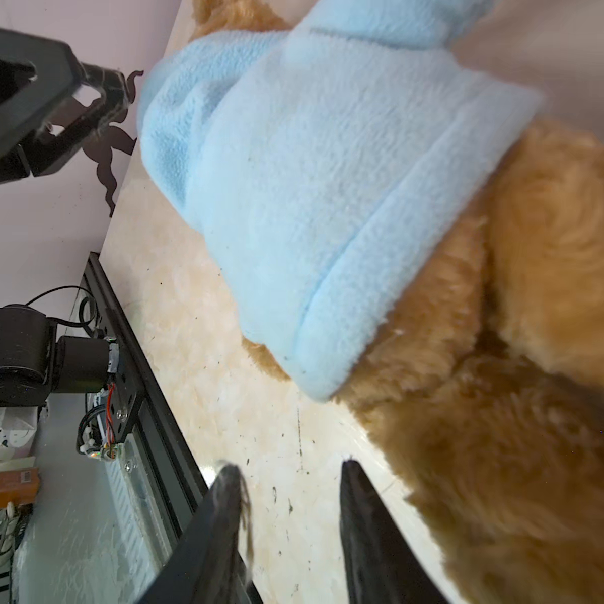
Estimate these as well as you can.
shift to point the gripper at the golden-brown curly-furred plush teddy bear seen at column 602, row 273 (cm; positive means right and up): (+6.6, +5.8)
wrist cam up-down from the gripper axis to the sleeve seen at column 404, row 23 (cm; positive means up): +10.7
the sleeve seen at column 404, row 23 left-right relation to gripper: right
lens-to-golden-brown curly-furred plush teddy bear seen at column 602, row 273 distance (cm): 7.0
fingertips to the sleeve seen at column 404, row 23 along approach axis (cm): 6.0
